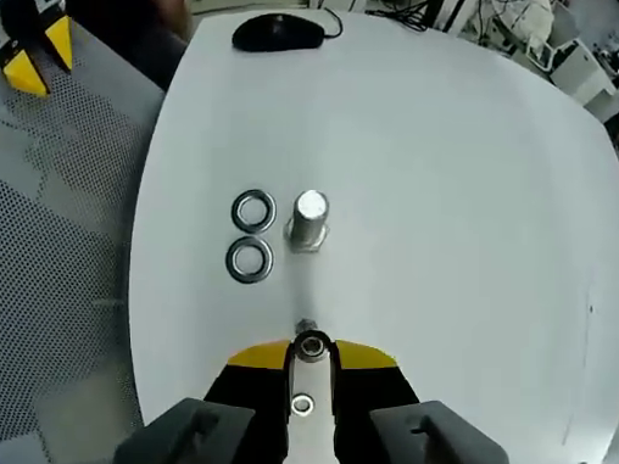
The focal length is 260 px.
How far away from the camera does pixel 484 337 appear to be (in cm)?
18.6

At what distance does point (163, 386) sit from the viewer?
161mm

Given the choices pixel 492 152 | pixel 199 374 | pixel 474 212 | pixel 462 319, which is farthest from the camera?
pixel 492 152

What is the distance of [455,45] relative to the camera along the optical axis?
0.292 metres

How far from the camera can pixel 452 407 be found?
0.554 feet

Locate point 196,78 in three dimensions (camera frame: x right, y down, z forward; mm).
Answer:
(-128, -178, 237)

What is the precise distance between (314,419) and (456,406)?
0.133m

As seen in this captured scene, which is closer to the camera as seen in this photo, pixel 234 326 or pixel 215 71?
pixel 234 326

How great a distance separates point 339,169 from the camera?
215 mm

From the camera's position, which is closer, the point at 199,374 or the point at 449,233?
the point at 199,374

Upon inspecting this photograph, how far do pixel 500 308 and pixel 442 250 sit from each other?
93 mm

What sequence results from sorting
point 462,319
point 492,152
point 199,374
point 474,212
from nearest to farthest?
point 199,374, point 462,319, point 474,212, point 492,152

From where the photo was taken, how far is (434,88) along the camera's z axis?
0.830ft

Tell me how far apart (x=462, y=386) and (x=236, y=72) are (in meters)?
0.396

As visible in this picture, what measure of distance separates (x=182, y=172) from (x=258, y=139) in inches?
2.99

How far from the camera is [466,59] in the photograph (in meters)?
0.284

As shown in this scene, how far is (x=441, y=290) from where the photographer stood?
0.195 m

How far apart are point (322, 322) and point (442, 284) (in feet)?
0.353

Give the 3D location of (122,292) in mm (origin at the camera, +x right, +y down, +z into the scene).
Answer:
(-186, 61, 201)

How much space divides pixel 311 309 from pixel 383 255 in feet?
0.232

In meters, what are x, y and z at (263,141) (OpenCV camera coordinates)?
(-0.040, -0.081, 0.218)

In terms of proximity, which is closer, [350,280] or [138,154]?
[350,280]

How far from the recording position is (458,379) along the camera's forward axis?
17.6cm
